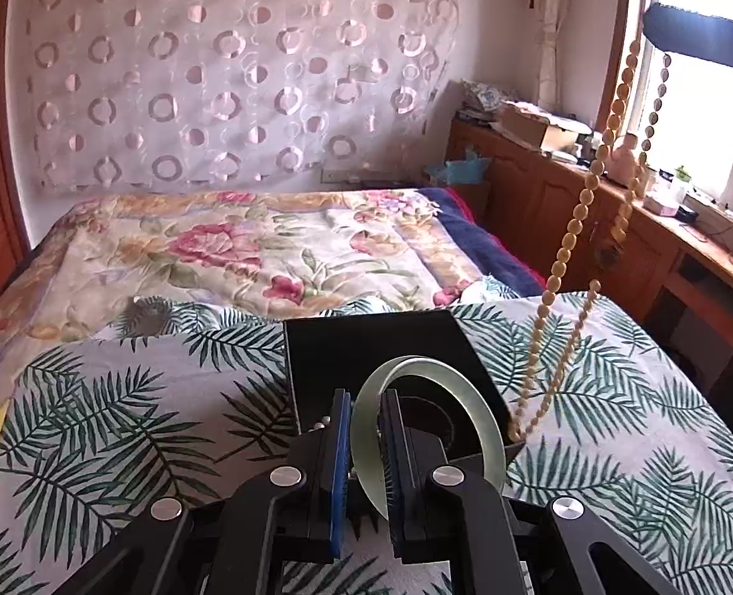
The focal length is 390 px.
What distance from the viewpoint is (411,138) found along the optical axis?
81.73 inches

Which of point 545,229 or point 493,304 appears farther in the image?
point 545,229

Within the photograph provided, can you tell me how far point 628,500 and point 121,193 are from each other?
2.219 metres

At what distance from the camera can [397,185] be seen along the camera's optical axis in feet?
6.988

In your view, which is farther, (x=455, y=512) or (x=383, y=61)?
(x=383, y=61)

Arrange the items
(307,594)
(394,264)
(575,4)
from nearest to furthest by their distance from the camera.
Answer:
(307,594), (394,264), (575,4)

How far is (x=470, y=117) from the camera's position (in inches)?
79.76

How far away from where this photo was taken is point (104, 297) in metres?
0.735

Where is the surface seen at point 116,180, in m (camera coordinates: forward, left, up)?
(1.648, 1.299, 0.619)

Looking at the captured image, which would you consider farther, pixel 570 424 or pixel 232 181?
pixel 232 181

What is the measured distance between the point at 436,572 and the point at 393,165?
2131 millimetres

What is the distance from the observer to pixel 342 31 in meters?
1.623

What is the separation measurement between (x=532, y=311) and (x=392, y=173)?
1.859 meters

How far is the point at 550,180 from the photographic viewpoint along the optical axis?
4.965 ft

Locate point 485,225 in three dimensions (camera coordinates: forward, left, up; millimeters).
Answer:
(1972, -631, 385)

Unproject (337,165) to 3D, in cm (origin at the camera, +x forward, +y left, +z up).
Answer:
(206.5, 16.2, 73.3)

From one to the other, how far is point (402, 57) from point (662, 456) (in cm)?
209.2

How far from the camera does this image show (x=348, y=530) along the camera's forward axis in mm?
203

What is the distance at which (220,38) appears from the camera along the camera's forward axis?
1451mm

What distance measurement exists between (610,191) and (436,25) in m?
1.301

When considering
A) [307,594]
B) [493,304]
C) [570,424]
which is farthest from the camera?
[493,304]

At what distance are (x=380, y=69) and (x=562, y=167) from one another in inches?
41.87

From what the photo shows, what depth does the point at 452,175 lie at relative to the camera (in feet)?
5.884
